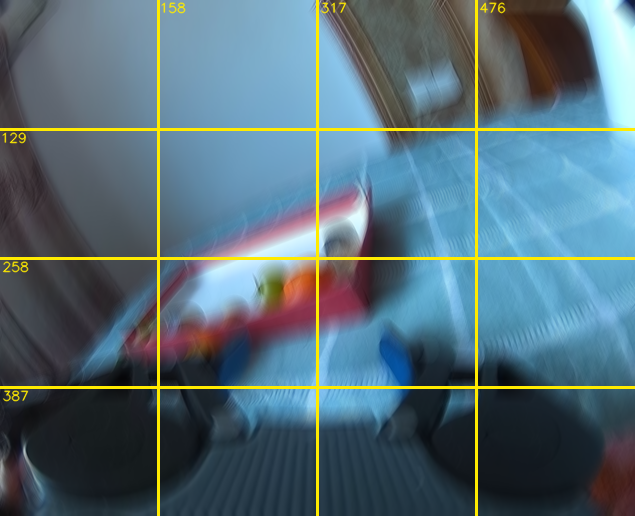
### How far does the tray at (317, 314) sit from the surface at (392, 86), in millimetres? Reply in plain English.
roughly 796 millimeters

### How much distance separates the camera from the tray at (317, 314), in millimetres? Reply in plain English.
Approximately 212 millimeters.

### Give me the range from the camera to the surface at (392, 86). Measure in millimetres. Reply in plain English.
It's 736 millimeters away.

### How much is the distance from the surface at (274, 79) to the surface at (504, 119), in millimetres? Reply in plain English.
I'd say 662 millimeters.

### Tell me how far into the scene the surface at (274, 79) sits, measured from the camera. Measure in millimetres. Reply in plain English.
Around 779 millimeters.

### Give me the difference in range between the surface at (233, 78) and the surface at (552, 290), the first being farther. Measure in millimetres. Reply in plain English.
637 millimeters behind.

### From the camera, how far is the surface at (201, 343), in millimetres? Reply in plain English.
216 millimeters or so.

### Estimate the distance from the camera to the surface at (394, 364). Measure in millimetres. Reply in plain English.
That's 113 millimeters.

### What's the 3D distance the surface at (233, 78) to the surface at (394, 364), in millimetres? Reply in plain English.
Just about 953 millimeters.

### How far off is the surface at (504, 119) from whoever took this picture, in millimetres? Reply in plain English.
The camera is 455 millimeters from the surface at (504, 119).

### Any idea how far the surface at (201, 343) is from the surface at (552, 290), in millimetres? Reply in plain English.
Roughly 251 millimeters.

